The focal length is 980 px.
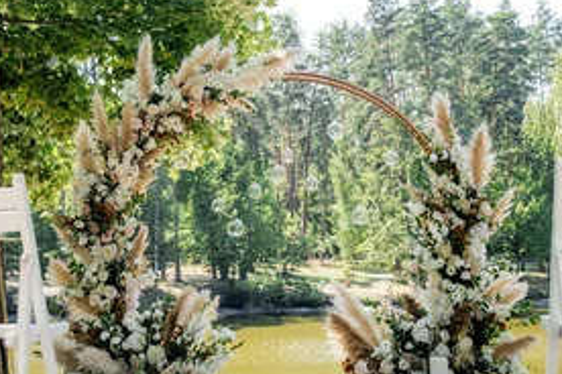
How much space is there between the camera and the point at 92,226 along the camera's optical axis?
473cm

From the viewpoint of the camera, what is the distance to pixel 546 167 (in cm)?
2887

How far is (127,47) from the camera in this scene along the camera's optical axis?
7.98 meters

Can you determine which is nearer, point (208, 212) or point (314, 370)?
point (314, 370)

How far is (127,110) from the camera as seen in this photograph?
187 inches

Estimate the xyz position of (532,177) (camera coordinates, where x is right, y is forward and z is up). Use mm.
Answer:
(7140, 28403, 258)

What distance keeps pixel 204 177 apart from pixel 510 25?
16.0 m

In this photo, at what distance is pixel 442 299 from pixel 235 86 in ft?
4.75

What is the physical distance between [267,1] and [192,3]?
38.1 inches

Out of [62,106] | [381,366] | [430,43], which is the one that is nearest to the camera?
[381,366]

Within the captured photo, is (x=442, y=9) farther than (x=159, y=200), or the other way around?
(x=442, y=9)

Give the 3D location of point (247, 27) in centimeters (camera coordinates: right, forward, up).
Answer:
(-28, 818, 133)

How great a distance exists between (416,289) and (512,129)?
106 ft

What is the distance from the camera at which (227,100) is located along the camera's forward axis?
16.1ft

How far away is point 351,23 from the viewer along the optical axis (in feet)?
142

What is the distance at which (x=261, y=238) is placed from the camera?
26838 millimetres

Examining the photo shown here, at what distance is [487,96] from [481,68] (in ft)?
6.23

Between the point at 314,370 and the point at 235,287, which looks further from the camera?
the point at 235,287

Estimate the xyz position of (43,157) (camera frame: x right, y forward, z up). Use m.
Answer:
(-2.48, 10.15, 0.31)

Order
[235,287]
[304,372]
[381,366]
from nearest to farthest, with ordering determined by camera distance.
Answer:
[381,366] → [304,372] → [235,287]

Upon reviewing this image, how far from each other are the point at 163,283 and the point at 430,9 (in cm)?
1603

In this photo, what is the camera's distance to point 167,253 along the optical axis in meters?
29.9

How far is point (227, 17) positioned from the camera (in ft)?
25.8
